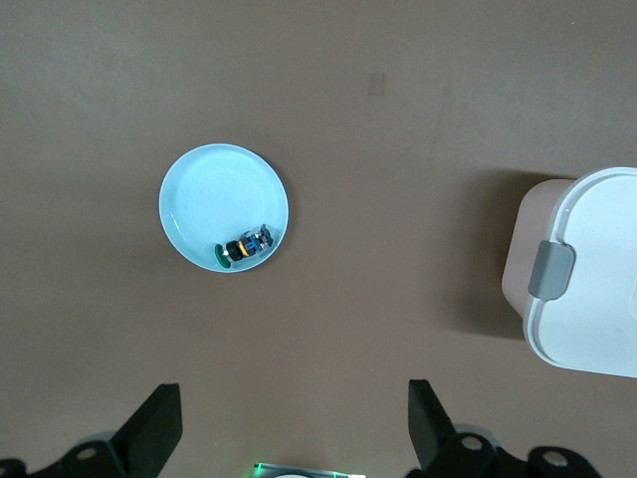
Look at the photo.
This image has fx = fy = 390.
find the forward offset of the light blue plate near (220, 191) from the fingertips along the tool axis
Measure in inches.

16.0 inches.

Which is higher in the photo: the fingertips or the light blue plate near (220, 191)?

The light blue plate near (220, 191).

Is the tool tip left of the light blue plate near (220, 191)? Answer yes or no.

No.

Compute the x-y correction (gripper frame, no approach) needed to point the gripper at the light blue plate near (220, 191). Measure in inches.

Left by 5.4 inches and up by 4.0 inches.

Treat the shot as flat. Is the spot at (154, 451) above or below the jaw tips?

Below.

